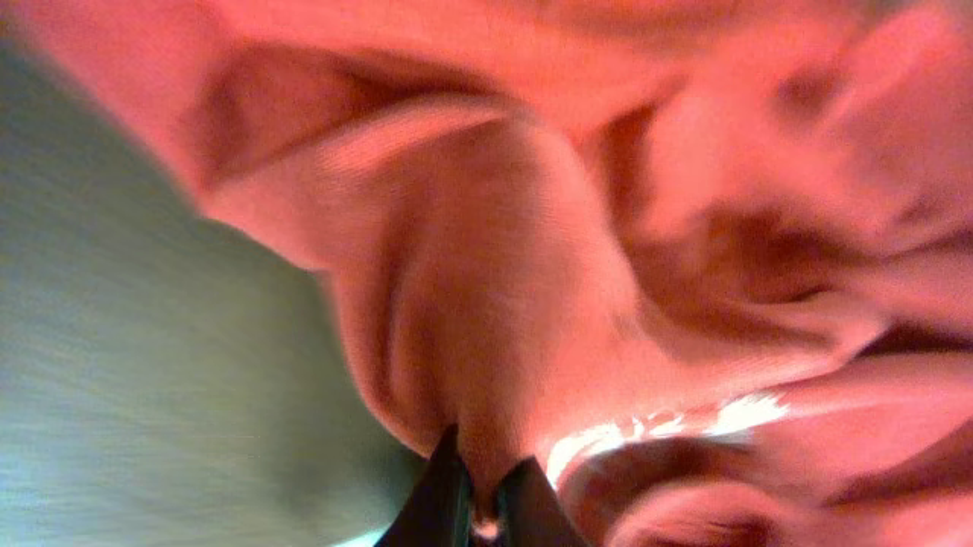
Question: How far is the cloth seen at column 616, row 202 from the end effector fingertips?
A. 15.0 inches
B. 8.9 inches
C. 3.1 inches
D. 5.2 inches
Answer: C.

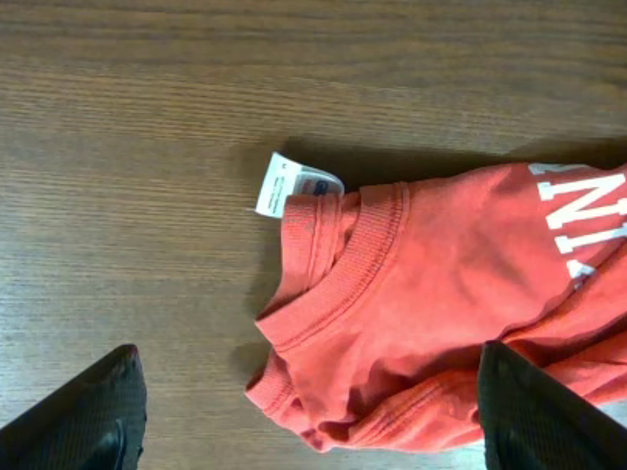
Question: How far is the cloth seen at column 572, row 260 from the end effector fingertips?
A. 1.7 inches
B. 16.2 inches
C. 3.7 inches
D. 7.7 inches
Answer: D.

